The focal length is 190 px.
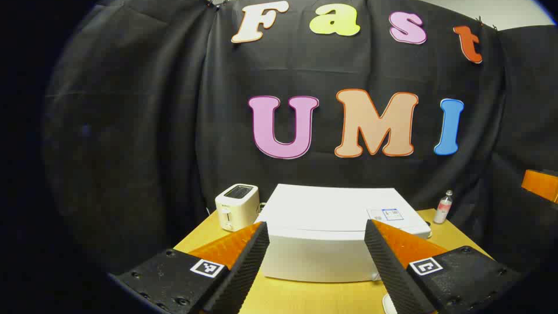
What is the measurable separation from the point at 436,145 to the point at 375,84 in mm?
413

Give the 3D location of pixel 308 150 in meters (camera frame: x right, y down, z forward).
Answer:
(0.121, -0.031, 0.760)

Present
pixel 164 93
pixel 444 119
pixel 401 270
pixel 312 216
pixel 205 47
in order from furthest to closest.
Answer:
pixel 205 47 → pixel 164 93 → pixel 444 119 → pixel 312 216 → pixel 401 270

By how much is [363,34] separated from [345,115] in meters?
0.458

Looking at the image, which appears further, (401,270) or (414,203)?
(414,203)

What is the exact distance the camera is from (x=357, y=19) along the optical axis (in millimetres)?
592

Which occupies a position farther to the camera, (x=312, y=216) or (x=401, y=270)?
(x=312, y=216)

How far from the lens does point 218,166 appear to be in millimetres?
876

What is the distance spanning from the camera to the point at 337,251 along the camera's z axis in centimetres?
32.2

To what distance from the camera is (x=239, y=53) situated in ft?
2.605

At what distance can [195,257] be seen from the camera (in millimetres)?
88

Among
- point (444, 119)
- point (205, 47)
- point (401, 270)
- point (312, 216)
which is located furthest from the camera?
point (205, 47)

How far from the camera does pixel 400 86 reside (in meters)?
0.603

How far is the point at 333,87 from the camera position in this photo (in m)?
0.674

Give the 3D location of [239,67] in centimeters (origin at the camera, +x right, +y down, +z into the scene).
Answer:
(-21.3, -48.4, 80.4)

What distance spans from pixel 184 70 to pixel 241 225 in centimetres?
83.3

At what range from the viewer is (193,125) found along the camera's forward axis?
34.74 inches

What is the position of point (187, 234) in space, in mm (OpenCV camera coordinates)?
(-495, 456, 810)

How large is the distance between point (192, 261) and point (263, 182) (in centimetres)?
76.6

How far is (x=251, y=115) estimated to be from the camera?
81.8cm

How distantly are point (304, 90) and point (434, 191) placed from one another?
788mm

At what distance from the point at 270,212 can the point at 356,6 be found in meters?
1.065

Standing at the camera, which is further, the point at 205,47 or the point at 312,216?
the point at 205,47
